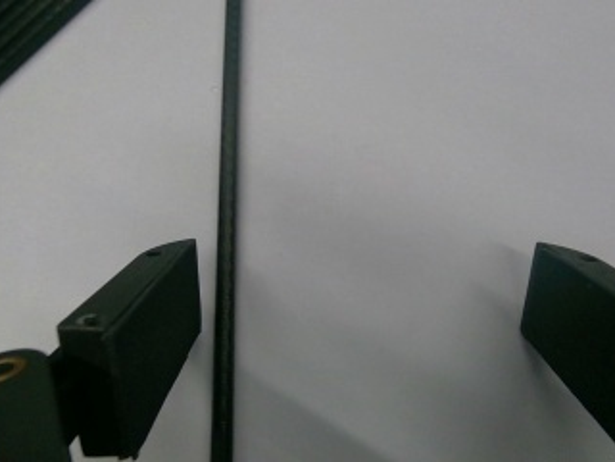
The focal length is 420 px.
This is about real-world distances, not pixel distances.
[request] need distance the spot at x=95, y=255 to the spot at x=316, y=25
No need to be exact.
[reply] Approximately 11 centimetres.
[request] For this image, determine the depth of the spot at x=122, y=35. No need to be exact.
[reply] It's about 15 centimetres away.
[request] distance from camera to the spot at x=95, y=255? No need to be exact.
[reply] 12 centimetres, roughly.
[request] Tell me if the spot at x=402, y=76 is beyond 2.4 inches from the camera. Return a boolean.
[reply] True
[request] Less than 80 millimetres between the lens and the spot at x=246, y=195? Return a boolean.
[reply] False
